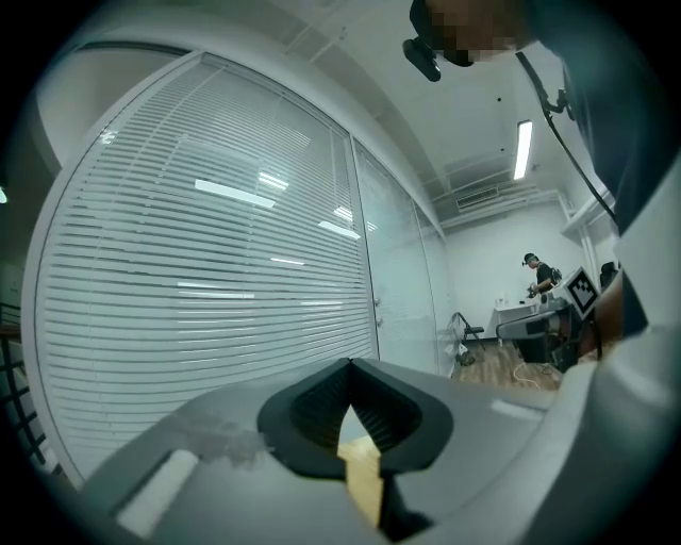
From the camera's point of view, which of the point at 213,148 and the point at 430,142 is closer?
the point at 213,148

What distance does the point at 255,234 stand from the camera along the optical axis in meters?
0.450

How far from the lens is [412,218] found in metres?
1.623

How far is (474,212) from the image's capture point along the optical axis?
8.937 feet

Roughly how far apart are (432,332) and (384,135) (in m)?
2.521

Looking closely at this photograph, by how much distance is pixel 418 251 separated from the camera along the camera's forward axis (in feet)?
4.908

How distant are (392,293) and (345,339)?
0.437 meters

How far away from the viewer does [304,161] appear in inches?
26.11

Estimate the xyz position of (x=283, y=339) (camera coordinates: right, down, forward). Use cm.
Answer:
(-17.6, 19.8, 44.0)

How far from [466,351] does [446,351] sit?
2.912ft

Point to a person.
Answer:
[541, 276]

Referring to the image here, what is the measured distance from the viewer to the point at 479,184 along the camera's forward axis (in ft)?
8.332

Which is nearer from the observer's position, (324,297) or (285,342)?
(285,342)

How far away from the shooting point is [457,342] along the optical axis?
7.972ft

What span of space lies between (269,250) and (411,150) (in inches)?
118.68

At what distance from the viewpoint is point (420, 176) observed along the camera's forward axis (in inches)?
108.53

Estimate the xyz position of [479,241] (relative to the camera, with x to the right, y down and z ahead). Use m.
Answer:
(3.088, -0.717, 2.960)

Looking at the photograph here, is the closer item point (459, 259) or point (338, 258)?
point (338, 258)
